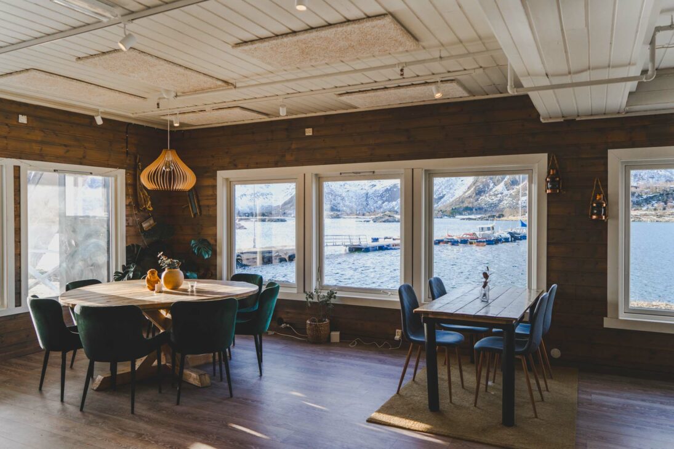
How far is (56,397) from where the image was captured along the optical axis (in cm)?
416

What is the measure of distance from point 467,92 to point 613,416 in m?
3.12

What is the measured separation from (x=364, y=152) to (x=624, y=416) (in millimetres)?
3648

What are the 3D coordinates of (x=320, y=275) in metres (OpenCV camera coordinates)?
(-0.21, 0.65, 6.41)

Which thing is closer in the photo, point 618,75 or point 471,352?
point 618,75

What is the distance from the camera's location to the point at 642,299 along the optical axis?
4836 mm

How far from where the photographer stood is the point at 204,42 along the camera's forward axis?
3771 mm

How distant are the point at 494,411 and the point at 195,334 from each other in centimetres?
237

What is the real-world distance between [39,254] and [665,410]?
625 cm

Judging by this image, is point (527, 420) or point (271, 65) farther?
point (271, 65)

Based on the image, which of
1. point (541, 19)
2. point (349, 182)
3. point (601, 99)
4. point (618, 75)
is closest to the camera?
point (541, 19)

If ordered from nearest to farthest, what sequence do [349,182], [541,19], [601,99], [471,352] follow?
[541,19] < [601,99] < [471,352] < [349,182]

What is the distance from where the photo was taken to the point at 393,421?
366 centimetres

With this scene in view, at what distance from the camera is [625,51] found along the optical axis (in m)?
2.95

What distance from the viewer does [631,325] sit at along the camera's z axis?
15.5 ft

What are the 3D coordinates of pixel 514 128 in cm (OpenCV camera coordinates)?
(182, -98, 520)

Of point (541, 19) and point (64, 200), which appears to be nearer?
point (541, 19)

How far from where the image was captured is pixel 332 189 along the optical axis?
6.38 meters

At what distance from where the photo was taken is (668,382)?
4586mm

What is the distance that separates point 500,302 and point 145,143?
5127 mm

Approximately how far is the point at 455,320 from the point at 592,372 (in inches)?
83.9

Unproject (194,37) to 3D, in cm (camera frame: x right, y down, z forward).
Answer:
(-103, -135, 367)

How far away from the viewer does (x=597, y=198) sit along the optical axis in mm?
4789
